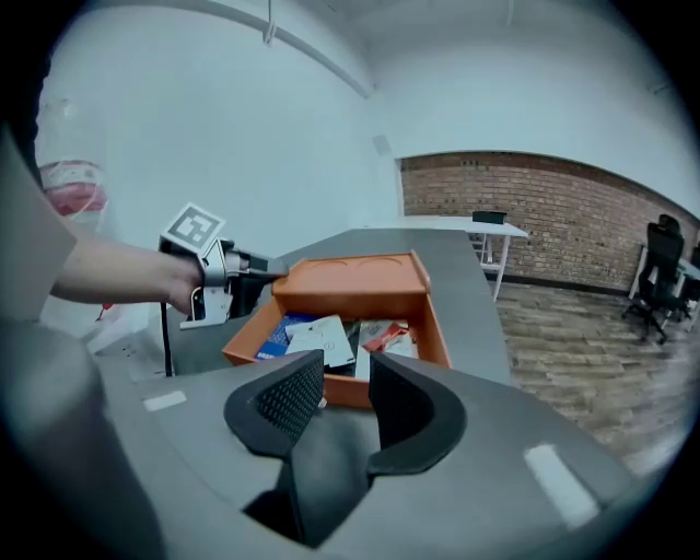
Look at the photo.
Query: When you look at this photo, can you tell me which of the two, point column 384, row 165 or point column 303, row 211, is positioned farther away from the camera that took it?
Result: point column 384, row 165
Query: Is point column 483, row 308 nearer the camera than point column 200, row 269 is? True or false?
Result: false
Query: I want to know how far point column 303, row 211 is from point column 211, row 260. Measure in cm. Number only.
Result: 71.8
Query: In this image, which is closer: point column 211, row 260 or point column 373, row 158?
Result: point column 211, row 260
Query: Is point column 322, row 293 nearer than 11 centimeters to the camera or not? True or false?
Result: false
Query: Say how far point column 384, row 165 is from point column 200, row 269. Measure in cm. Number only.
Result: 178.6
